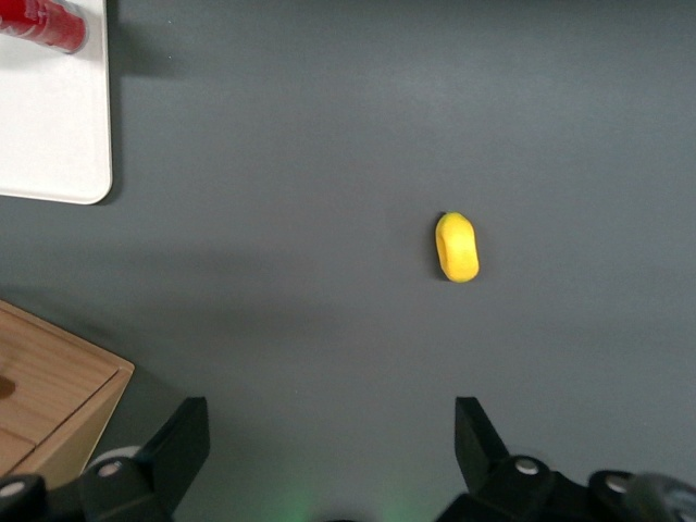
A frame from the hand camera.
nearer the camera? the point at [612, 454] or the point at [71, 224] The point at [71, 224].
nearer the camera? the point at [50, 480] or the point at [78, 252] The point at [50, 480].
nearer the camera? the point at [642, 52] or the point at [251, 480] The point at [642, 52].
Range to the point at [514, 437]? 612 millimetres.
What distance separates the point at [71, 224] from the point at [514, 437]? 665 millimetres.
